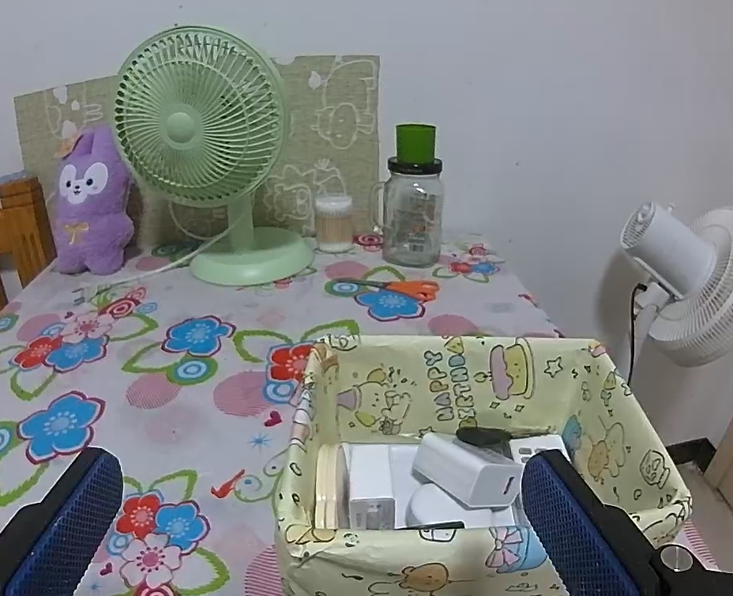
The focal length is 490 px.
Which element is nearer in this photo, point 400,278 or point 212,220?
point 400,278

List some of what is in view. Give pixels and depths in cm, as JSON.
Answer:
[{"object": "white box", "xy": [371, 482], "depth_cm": 26.8}, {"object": "yellow paper-covered box", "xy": [623, 407], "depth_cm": 25.5}, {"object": "white charger", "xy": [469, 467], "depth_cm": 26.5}, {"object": "white fan", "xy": [695, 279], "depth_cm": 65.3}]

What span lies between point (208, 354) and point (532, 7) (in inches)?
27.08

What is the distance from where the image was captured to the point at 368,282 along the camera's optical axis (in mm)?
611

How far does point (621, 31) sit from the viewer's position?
0.658 m

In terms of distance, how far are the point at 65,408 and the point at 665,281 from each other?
2.731 feet

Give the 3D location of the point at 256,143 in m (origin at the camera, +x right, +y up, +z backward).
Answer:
(-0.116, 0.167, -0.497)

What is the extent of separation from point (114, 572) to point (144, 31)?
0.696 meters

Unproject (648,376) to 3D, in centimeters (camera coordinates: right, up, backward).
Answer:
(67.1, -17.8, -100.6)

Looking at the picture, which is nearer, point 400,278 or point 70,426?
point 70,426

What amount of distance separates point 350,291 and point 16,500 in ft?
1.408

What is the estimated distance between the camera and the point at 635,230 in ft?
2.286

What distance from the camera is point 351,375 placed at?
1.030 ft

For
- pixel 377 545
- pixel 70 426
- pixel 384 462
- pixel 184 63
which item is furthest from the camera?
pixel 184 63

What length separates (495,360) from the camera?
310 millimetres

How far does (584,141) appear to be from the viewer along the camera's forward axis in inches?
29.26

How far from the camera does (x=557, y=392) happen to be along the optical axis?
1.046 feet

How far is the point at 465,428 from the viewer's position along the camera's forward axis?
0.320 meters
